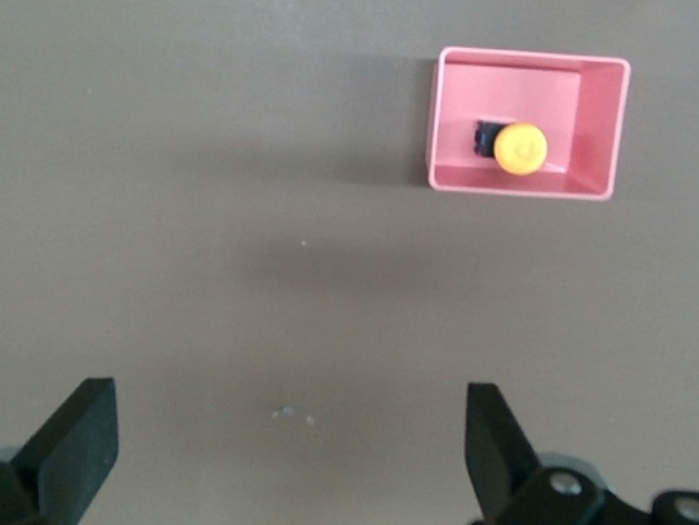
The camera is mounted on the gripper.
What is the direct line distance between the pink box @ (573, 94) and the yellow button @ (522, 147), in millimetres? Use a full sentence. The vector from the pink box @ (573, 94) to the yellow button @ (522, 147) has a length of 110 mm.
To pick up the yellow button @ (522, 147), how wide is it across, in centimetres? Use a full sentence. Side to side, the width of the yellow button @ (522, 147) is about 3.9 cm.
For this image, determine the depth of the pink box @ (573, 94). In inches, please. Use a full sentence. In camera coordinates, the pink box @ (573, 94) has a depth of 20.3 in.
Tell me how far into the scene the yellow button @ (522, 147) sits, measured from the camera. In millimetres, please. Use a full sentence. The estimated depth of the yellow button @ (522, 147) from the camera is 445 mm.
